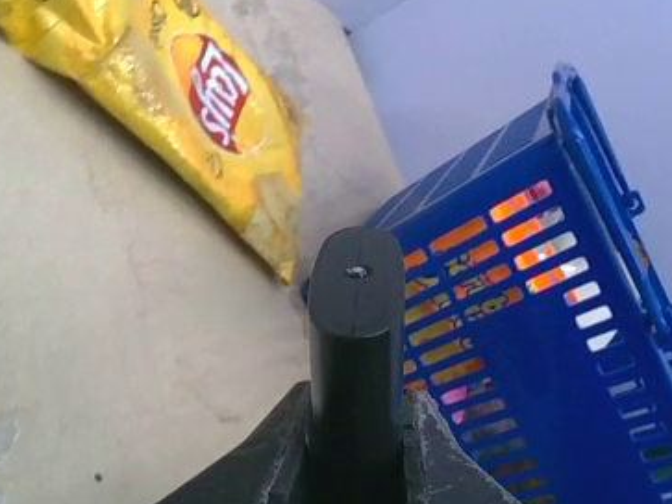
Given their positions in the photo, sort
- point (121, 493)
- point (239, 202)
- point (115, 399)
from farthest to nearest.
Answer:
point (239, 202)
point (115, 399)
point (121, 493)

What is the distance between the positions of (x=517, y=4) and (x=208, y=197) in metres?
0.513

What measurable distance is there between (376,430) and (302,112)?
1.778ft

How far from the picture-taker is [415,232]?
1.442 feet

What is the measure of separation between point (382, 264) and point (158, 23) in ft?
1.207

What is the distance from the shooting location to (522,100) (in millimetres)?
776

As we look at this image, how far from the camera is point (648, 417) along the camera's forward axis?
41.3 cm

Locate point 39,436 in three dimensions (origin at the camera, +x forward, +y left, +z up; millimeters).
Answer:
(279, 112, -70)

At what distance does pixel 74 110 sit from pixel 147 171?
0.048m

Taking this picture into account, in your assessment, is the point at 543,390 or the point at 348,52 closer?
the point at 543,390

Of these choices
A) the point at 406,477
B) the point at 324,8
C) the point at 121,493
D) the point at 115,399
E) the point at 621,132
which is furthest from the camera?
the point at 324,8

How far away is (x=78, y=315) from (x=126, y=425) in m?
0.051

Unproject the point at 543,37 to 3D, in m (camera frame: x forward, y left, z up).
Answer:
(0.768, -0.223, 0.229)

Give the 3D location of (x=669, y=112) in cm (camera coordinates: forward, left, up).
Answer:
(70.4, -33.5, 14.1)

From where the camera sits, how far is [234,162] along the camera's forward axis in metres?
0.441

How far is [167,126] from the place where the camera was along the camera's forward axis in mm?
389

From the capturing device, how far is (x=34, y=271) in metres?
0.312

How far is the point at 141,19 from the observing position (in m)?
0.406

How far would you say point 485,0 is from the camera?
79.9 cm

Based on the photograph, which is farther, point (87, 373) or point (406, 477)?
point (87, 373)

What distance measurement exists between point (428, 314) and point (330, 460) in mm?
356

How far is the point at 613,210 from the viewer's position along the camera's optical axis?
376 mm

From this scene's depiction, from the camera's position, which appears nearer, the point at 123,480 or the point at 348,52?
the point at 123,480
